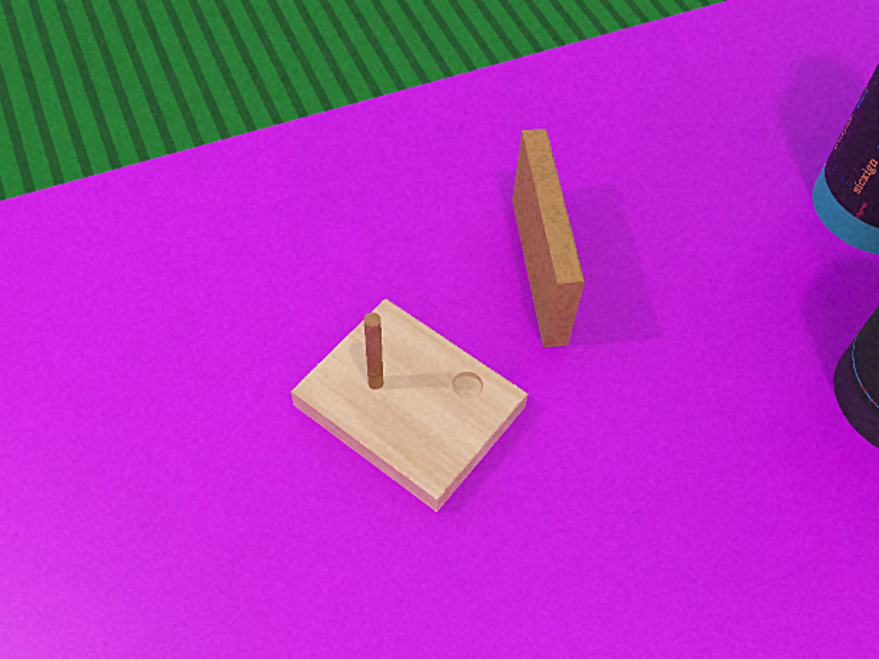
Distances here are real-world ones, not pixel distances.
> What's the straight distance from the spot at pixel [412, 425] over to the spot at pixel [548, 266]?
Roughly 3 inches
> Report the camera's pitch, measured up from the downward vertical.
Roughly 34 degrees
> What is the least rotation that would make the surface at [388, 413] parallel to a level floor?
Roughly 0 degrees
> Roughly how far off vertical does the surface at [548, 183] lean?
Roughly 90 degrees
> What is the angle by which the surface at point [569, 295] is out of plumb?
Roughly 0 degrees
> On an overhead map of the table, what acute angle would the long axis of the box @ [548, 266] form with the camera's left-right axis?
Roughly 83 degrees
